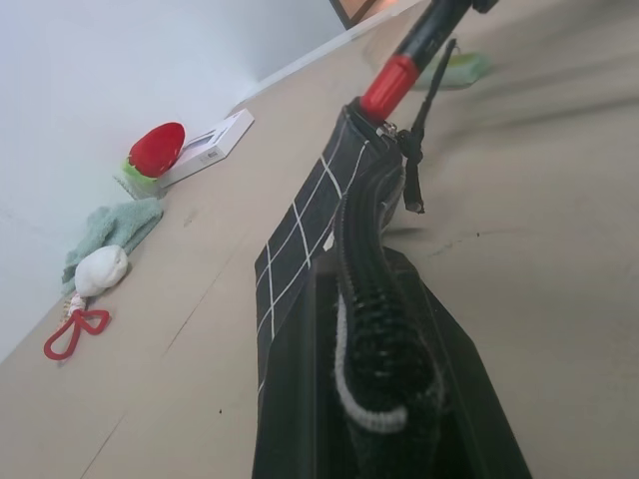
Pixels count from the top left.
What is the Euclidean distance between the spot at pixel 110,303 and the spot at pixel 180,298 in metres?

0.144 m

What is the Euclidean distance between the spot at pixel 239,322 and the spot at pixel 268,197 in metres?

0.147 m

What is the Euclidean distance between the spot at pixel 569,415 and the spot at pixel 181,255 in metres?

0.350 m

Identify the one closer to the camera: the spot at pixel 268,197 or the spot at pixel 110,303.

the spot at pixel 268,197

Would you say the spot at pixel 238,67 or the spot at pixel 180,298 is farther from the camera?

the spot at pixel 238,67

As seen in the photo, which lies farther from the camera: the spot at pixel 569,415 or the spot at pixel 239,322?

the spot at pixel 239,322

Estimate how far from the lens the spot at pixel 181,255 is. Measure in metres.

0.388 m

